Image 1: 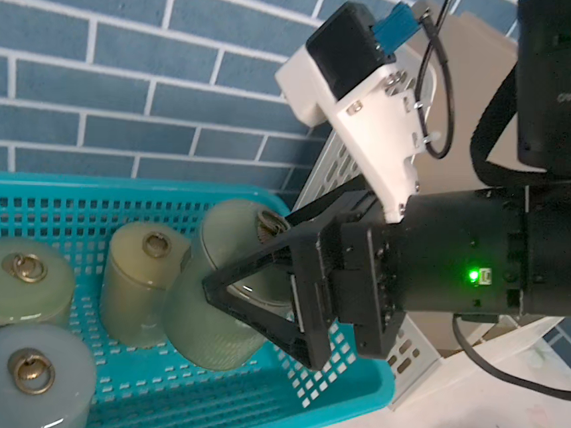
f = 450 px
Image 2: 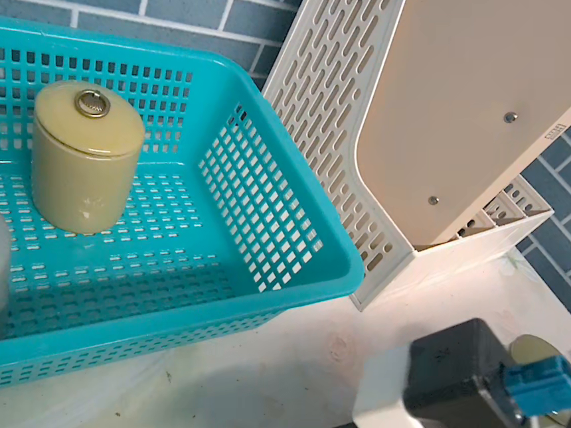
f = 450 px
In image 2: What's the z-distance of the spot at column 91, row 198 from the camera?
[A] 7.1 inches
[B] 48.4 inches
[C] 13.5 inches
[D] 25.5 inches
[C] 13.5 inches
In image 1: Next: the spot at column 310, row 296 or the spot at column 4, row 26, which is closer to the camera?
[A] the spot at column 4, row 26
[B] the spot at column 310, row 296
[B] the spot at column 310, row 296
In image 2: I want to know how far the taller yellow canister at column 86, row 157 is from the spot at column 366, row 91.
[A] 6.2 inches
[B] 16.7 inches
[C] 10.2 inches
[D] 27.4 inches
[C] 10.2 inches
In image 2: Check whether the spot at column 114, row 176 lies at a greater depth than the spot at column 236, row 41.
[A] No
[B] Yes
[A] No
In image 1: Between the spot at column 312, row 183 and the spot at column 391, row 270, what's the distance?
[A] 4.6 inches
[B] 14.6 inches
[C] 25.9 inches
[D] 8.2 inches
[B] 14.6 inches
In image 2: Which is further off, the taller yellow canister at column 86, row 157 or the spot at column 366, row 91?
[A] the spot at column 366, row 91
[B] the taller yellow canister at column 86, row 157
[A] the spot at column 366, row 91
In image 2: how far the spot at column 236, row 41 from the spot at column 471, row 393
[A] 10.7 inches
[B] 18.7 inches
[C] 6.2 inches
[B] 18.7 inches
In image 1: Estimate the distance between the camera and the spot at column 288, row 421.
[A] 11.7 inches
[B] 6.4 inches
[A] 11.7 inches
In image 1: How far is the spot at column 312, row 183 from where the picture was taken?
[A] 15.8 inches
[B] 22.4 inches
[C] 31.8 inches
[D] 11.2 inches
[B] 22.4 inches
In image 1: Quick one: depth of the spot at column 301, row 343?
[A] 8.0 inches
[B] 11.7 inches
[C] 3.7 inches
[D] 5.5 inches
[A] 8.0 inches
